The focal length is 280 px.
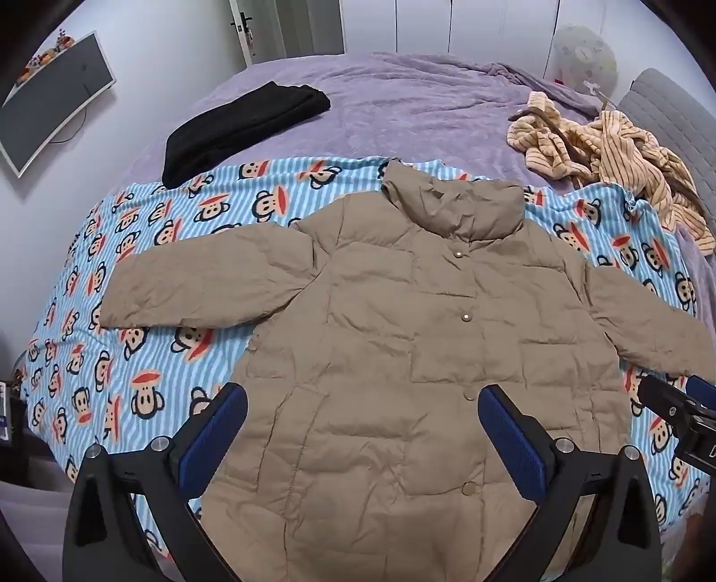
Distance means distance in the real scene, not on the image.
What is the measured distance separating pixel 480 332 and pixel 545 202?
34.6cm

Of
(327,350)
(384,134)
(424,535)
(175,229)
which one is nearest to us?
(424,535)

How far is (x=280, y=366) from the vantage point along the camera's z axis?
1.001 ft

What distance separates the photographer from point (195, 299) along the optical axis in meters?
0.345

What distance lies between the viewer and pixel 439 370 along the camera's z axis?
294 millimetres

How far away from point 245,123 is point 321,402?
65.6 centimetres

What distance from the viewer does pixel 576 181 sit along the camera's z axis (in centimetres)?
46.0

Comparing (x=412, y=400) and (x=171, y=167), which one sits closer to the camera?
(x=412, y=400)

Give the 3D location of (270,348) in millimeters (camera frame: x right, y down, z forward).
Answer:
(-109, 52, 318)

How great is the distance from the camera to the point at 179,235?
0.429m

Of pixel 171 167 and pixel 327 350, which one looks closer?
pixel 327 350

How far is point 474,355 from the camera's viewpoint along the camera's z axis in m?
0.301

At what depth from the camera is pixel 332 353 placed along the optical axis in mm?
309

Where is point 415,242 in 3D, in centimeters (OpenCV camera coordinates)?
(7.9, -9.1, 38.6)

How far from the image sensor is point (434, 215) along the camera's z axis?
0.379m

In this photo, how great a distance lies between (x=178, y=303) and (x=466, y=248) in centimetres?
44.0

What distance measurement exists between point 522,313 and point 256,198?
0.488 metres

